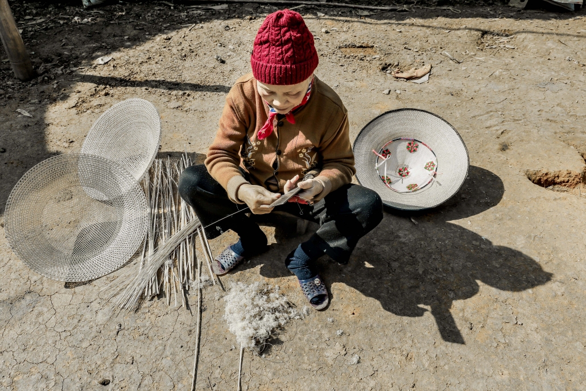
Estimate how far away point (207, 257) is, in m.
2.15
